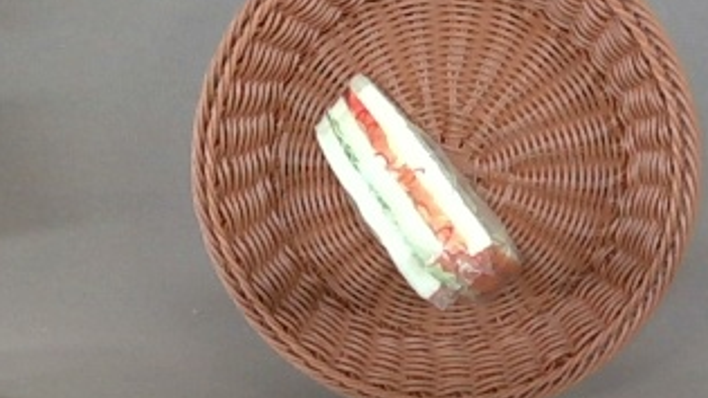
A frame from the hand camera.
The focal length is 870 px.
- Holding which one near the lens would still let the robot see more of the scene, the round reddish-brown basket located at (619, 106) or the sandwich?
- The sandwich.
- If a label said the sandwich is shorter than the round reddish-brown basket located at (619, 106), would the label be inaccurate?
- No.
